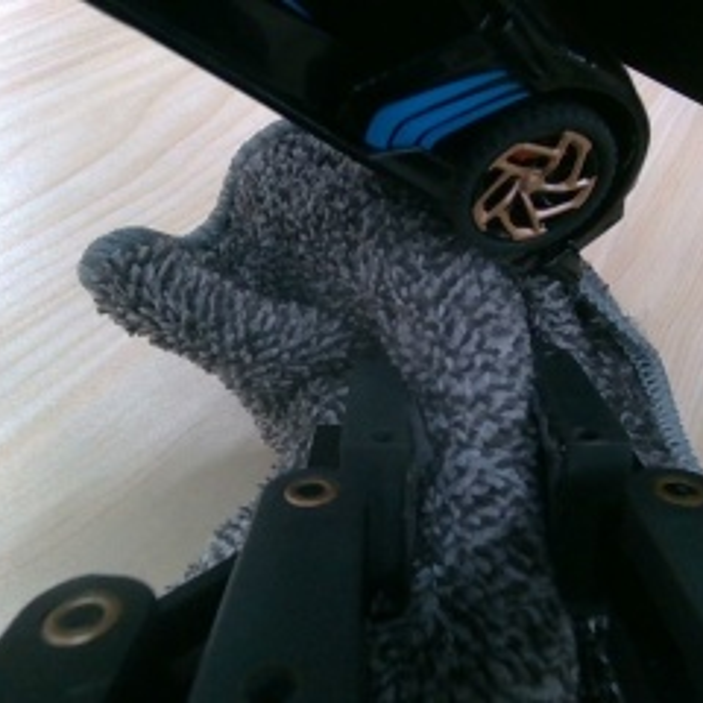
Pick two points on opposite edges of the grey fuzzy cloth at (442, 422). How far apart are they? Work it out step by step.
Actual size: about 8.8 cm
Edge pixels: (246, 146), (598, 643)
Size in pixels = sqrt((598 - 246)^2 + (643 - 146)^2) = 609 px
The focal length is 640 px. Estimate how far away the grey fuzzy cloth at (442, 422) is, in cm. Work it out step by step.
Depth = focal length * actual size / size in pixels = 640 * 8.8 / 609 = 9.2 cm
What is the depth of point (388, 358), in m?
0.09
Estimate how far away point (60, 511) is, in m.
0.15
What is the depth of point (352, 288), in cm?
9.7
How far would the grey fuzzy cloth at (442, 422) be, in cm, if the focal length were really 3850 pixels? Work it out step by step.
Depth = focal length * actual size / size in pixels = 3850 * 8.8 / 609 = 55.6 cm
